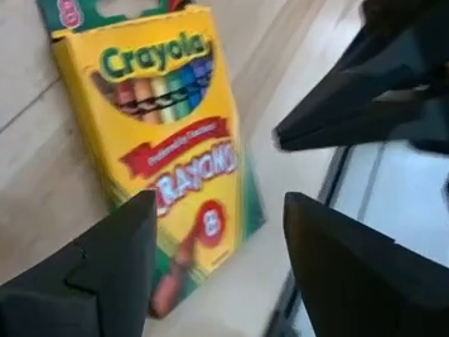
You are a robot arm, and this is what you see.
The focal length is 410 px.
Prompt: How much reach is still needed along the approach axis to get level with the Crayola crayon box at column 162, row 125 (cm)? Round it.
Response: Around 4 cm

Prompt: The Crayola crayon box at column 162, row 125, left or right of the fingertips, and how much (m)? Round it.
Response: Left: 0.02 m

